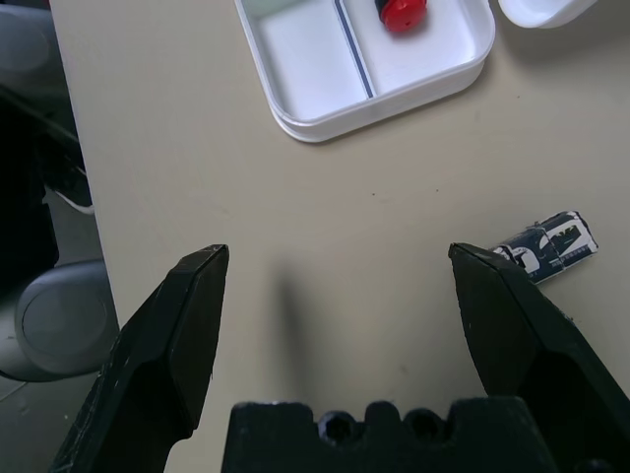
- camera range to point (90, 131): 17.0 centimetres
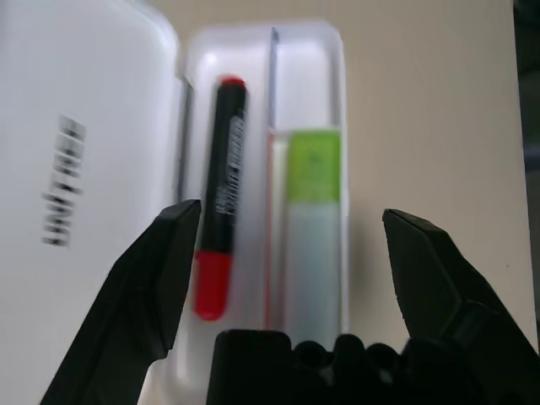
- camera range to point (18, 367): 12.0 centimetres
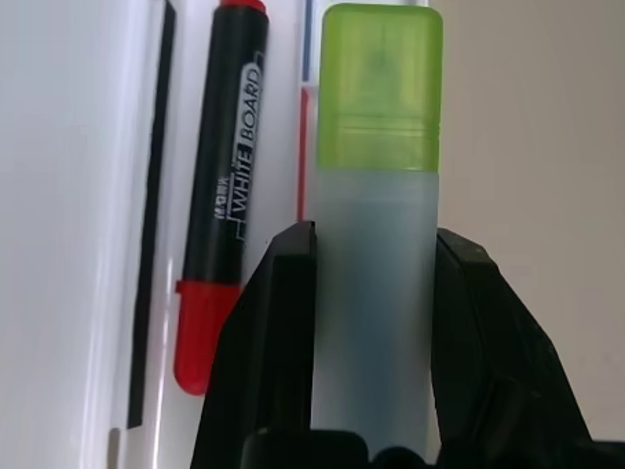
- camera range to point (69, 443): 15.6 centimetres
